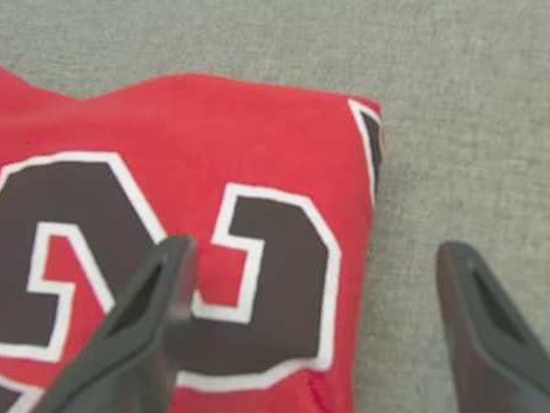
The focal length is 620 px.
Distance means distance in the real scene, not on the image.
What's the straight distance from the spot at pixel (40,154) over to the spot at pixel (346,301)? 79 mm
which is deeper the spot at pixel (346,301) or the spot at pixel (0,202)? the spot at pixel (0,202)
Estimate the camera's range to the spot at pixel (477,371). 81 mm
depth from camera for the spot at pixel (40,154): 143 mm
